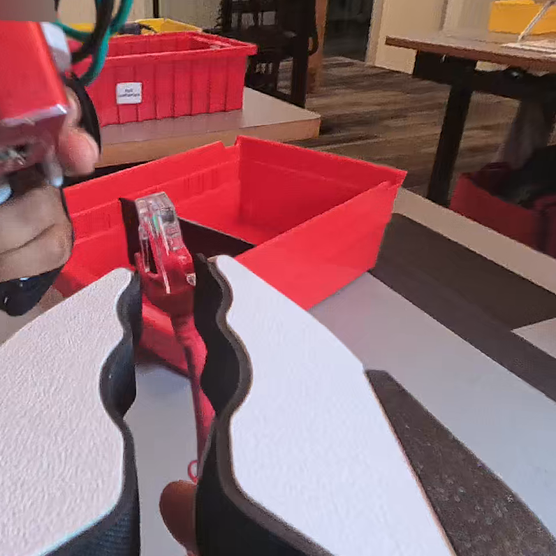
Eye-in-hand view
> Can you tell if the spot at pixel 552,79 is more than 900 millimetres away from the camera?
Yes
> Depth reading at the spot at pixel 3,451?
72 millimetres
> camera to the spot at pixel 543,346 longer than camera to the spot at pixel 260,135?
No
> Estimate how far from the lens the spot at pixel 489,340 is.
518 millimetres
